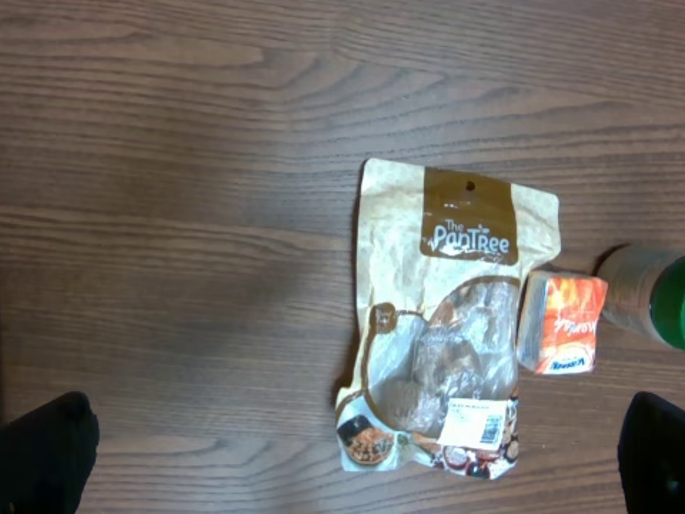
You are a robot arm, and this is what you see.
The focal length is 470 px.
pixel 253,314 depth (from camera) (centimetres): 34
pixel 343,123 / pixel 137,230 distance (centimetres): 16
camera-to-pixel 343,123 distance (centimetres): 33
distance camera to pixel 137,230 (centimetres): 32
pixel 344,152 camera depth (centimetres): 33
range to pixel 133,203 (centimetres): 32
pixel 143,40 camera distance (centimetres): 30
